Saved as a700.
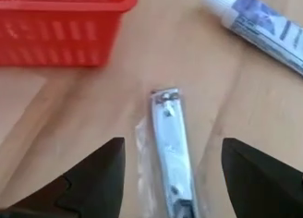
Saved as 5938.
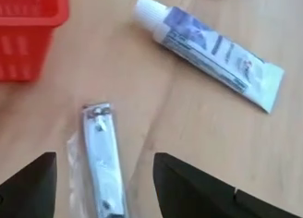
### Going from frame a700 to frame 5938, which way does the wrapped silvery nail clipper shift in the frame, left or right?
Left

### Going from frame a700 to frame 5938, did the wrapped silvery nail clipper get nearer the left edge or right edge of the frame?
Left edge

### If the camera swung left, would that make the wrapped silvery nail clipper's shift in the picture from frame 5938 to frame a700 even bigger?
Yes

